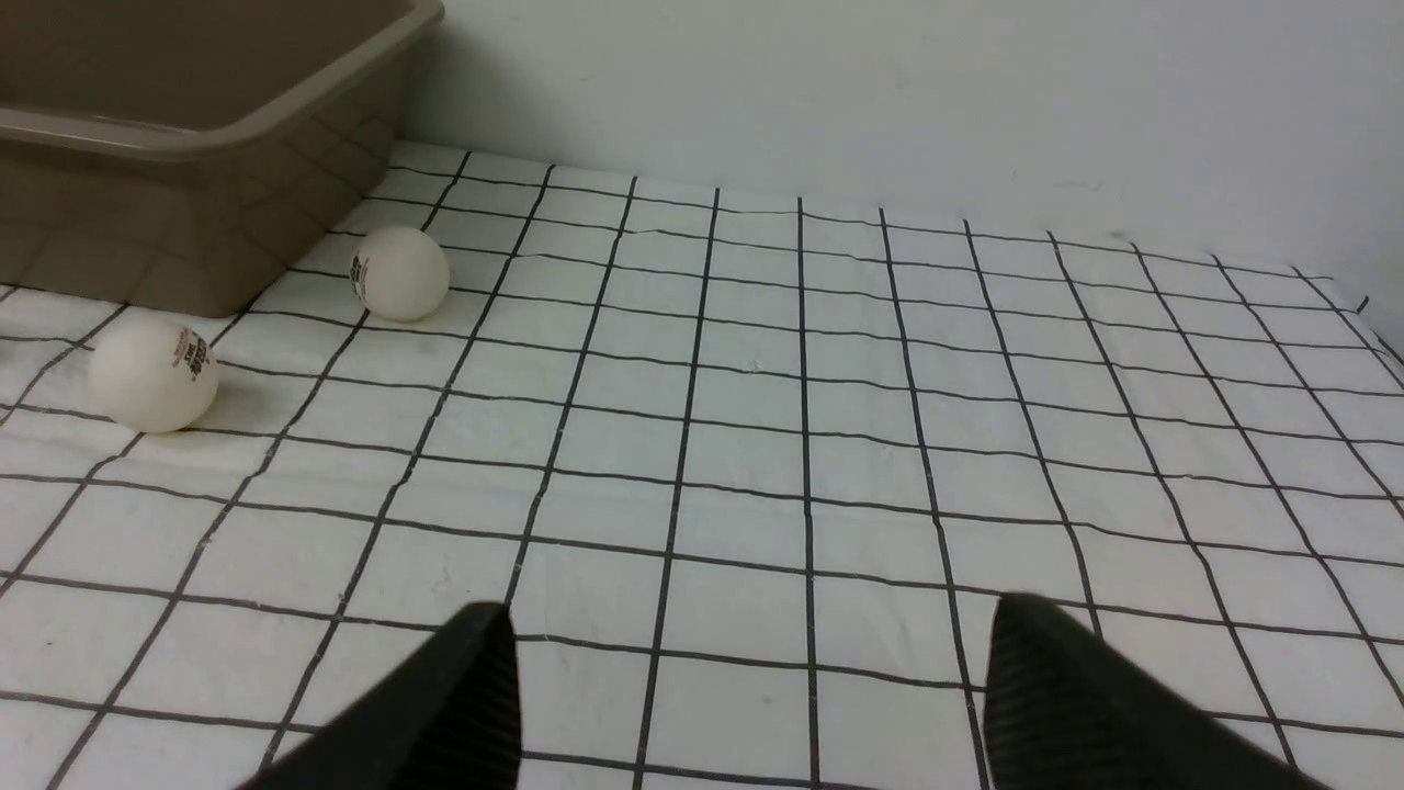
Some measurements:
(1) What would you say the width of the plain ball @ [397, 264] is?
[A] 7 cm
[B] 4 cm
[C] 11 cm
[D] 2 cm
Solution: [B]
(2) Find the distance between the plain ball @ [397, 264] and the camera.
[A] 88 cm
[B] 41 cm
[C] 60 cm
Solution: [B]
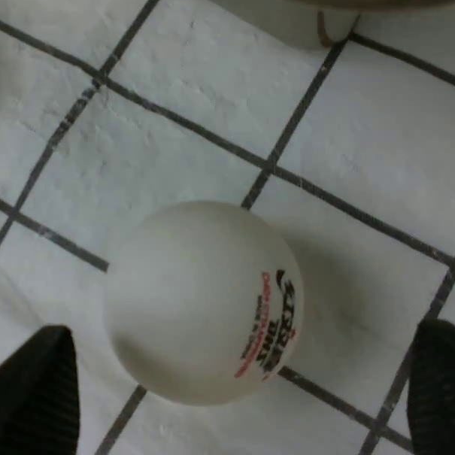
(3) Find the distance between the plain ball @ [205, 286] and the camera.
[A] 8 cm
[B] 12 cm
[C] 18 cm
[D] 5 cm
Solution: [B]
